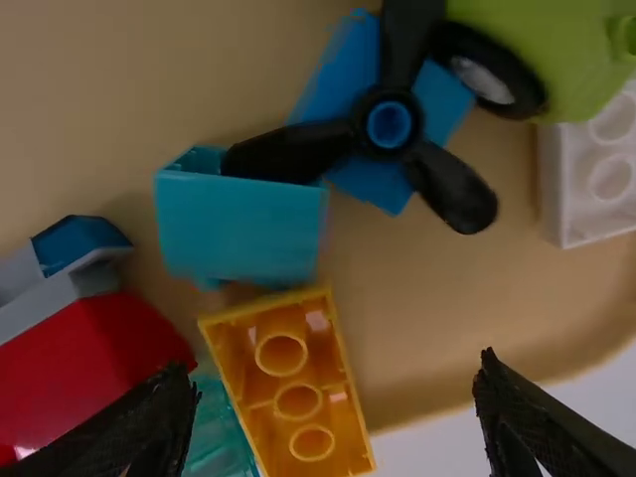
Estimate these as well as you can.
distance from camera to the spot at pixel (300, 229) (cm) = 7.8
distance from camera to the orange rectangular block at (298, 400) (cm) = 10.7
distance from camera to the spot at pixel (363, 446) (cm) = 11.4
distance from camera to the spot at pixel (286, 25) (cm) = 9.2
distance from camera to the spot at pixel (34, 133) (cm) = 9.4
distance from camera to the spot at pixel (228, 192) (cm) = 7.3
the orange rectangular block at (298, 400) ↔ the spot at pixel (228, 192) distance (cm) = 6.4
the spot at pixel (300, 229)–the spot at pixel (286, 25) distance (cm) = 5.1
